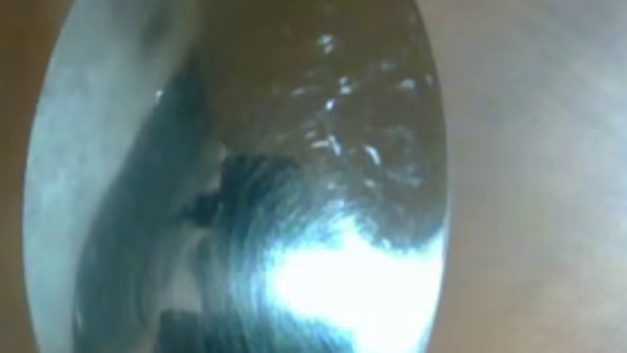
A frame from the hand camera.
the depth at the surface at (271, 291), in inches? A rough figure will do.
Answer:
Roughly 3 in.
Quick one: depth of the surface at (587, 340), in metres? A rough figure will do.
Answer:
Roughly 0.14 m.
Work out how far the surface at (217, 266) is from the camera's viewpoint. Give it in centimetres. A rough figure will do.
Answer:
Roughly 8 cm.
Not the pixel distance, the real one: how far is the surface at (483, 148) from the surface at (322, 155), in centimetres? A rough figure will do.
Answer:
Roughly 6 cm.
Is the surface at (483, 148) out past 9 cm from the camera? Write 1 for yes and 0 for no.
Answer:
1
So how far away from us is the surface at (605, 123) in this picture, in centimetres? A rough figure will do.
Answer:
Roughly 14 cm.
